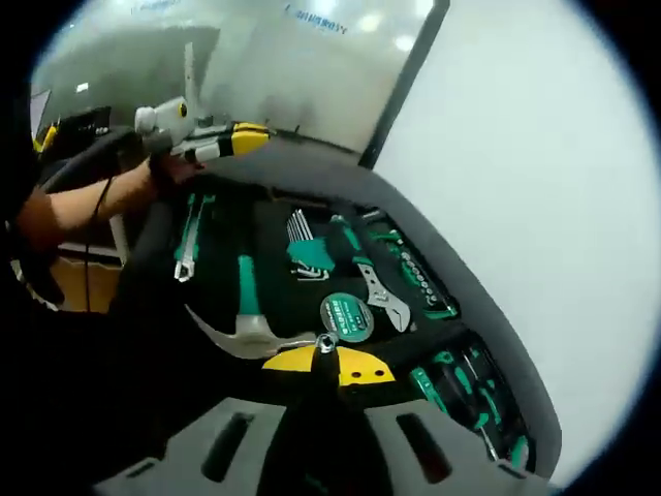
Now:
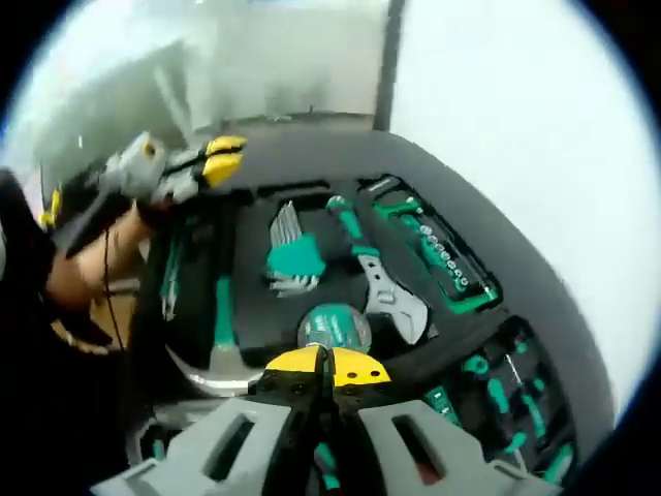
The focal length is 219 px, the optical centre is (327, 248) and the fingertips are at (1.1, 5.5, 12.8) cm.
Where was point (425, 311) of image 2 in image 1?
[408, 312]
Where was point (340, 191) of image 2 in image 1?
[340, 212]
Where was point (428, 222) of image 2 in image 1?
[407, 251]
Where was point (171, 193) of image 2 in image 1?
[194, 151]
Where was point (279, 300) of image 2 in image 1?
[299, 283]
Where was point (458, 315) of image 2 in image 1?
[430, 320]
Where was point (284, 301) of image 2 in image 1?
[304, 284]
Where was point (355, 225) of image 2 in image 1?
[355, 240]
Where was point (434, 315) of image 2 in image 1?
[414, 316]
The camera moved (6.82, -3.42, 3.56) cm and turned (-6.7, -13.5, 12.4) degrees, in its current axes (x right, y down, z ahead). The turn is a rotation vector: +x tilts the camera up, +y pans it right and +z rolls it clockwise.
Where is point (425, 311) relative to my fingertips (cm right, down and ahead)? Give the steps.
In image 1: (408, 312)
Lens distortion: small
Without the rotation = (408, 312) rotated by (6.7, 13.5, -12.4) degrees = (481, 265)
Shift in x = 481 - 425 = 56 px
Pixels from centre = 481 - 327 = 154 px
Depth = (focal length × move right - pixels from centre × move ahead) / shift = (219 × 6.82 - 154 × 3.56) / 56 = (1493.58 - 548.24) / 56 = 945.34 / 56 = 16.9 cm
Right of the camera ≈ 8.3 cm
Down from the camera ≈ 5.4 cm
Offset = (right, down, depth) - fingertips = (8.3, 5.4, 16.9) - (1.1, 5.5, 12.8) = (7.2, -0.1, 4.1) cm
Between the fingers? no
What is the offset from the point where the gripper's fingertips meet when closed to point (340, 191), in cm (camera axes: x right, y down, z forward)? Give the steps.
In image 1: (340, 212)
Lens distortion: small
Without the rotation = (340, 212) rotated by (6.7, 13.5, -12.4) degrees = (383, 175)
Shift in x = 383 - 340 = 43 px
Pixels from centre = 383 - 327 = 56 px
Depth = (focal length × move right - pixels from centre × move ahead) / shift = (219 × 6.82 - 56 × 3.56) / 43 = (1493.58 - 199.36) / 43 = 1294.22 / 43 = 30.1 cm
Right of the camera = (x - centre x) × depth / focal length = (340 - 327) × 30.1 / 219 = 1.8 cm
Down from the camera = (y - centre y) × depth / focal length = (191 - 248) × 30.1 / 219 = -7.8 cm
Offset = (right, down, depth) - fingertips = (1.8, -7.8, 30.1) - (1.1, 5.5, 12.8) = (0.7, -13.3, 17.3) cm
Between the fingers? no
